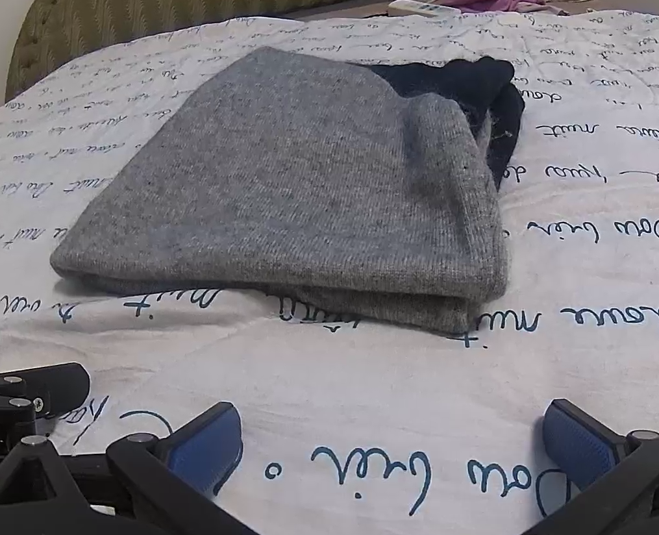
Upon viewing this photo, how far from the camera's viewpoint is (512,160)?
284 mm

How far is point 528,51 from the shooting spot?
0.514 metres

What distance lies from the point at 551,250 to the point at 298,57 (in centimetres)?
24.2

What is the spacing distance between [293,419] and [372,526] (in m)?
0.045

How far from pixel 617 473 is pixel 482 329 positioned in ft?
0.359

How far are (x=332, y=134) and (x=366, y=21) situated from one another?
0.545 metres

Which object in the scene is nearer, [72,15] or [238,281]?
[238,281]

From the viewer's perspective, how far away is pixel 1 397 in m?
0.135

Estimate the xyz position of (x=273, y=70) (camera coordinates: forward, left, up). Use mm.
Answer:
(315, 41, 135)

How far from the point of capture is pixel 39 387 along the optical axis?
152 mm

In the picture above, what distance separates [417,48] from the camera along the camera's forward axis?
1.765 ft

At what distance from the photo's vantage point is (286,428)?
15.2 cm

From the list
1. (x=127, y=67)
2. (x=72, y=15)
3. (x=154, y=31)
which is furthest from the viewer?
(x=154, y=31)

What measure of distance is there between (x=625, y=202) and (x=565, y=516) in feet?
0.743

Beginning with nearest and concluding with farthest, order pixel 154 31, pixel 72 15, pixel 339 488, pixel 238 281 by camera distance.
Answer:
pixel 339 488
pixel 238 281
pixel 72 15
pixel 154 31

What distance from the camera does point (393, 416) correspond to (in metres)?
0.150

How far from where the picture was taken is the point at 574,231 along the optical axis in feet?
0.710

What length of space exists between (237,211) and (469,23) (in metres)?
0.597

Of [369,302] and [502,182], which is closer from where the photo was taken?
[369,302]

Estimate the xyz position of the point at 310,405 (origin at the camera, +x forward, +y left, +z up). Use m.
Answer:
(0.158, 0.007, -0.046)

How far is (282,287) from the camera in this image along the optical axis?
0.639ft

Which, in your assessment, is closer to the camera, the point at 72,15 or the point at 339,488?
the point at 339,488

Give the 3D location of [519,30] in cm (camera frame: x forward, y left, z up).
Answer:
(59.0, -25.6, 33.9)
